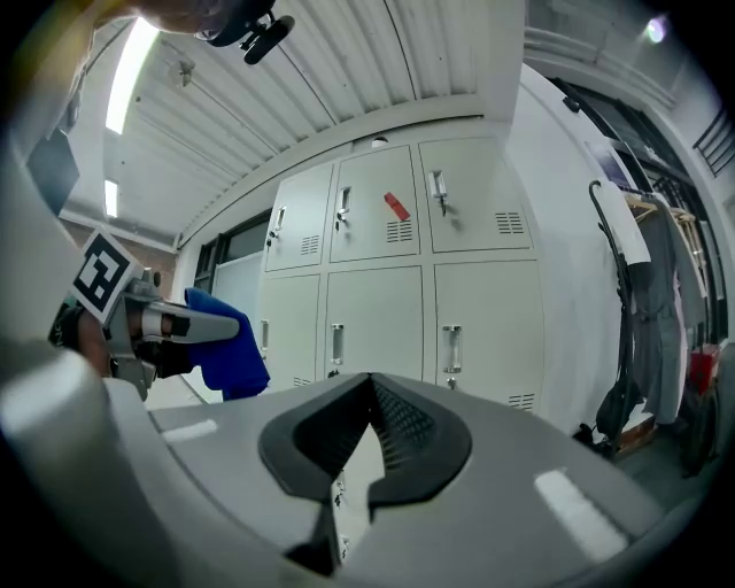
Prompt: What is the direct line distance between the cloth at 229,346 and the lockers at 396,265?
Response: 374 millimeters

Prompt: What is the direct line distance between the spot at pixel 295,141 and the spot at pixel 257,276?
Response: 1478 millimeters

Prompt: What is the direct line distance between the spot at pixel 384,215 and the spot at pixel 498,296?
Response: 361 millimeters

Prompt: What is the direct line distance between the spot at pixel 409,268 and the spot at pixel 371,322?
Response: 163 millimeters

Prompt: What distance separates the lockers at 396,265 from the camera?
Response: 429 millimeters

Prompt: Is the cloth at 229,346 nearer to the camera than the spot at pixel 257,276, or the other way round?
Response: the cloth at 229,346

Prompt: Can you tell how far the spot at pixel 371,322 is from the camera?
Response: 425 millimeters

